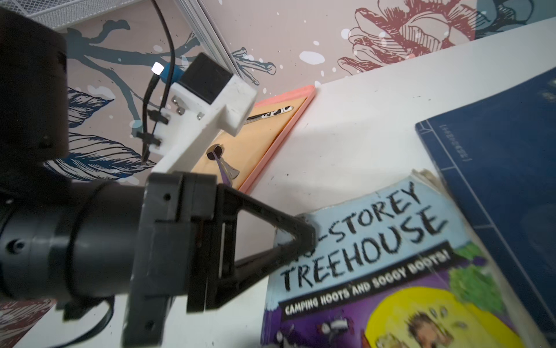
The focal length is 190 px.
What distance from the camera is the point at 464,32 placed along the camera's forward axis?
300 mm

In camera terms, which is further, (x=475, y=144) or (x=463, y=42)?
(x=463, y=42)

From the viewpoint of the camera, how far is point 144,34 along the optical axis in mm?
479

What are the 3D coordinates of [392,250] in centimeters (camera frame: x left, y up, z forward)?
(-7.1, -4.0, 11.9)

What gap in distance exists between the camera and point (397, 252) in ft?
0.385

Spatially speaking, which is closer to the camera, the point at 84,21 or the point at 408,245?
the point at 408,245

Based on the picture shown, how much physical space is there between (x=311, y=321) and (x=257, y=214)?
6.9 cm

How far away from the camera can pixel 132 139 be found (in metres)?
0.553

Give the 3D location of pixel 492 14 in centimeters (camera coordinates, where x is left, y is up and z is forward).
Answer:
(-30.4, 21.8, 27.4)

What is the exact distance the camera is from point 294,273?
14.2cm

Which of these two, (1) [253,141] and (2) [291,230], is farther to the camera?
(1) [253,141]

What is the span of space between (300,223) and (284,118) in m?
0.326

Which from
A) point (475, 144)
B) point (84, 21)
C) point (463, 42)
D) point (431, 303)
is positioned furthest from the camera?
point (84, 21)

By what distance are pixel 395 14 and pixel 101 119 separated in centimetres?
67.2

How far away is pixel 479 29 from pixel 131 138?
765 mm

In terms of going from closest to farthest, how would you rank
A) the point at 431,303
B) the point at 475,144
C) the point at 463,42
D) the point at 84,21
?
the point at 431,303 → the point at 475,144 → the point at 463,42 → the point at 84,21

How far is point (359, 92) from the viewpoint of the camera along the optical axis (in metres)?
0.343

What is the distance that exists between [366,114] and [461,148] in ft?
0.467

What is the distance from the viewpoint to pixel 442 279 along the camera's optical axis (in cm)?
10.0

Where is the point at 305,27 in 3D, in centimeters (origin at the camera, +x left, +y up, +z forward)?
(-6.3, 30.5, 41.6)

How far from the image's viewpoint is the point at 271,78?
565 mm

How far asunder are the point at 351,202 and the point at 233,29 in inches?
21.80

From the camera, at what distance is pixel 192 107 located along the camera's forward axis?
15.1 centimetres
